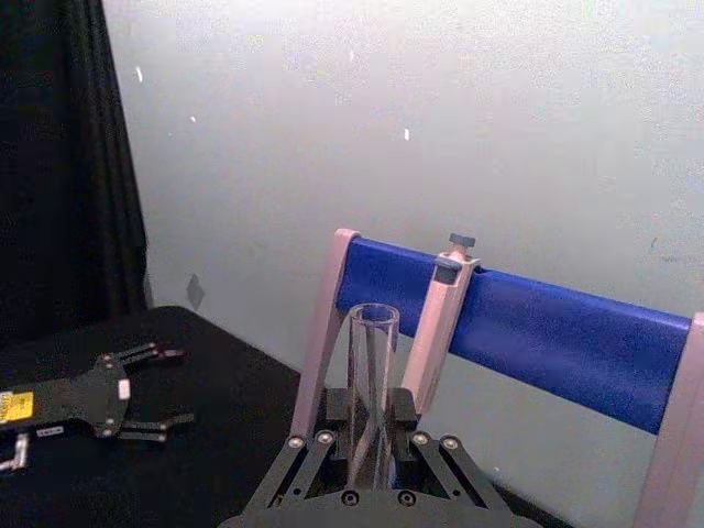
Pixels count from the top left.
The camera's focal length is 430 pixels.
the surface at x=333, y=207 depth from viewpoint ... 551 millimeters
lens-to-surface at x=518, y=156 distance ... 384 millimeters
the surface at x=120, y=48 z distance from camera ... 835 millimeters
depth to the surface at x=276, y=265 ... 660 millimeters
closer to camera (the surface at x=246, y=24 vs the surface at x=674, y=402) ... the surface at x=674, y=402
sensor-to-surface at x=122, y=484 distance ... 443 millimeters
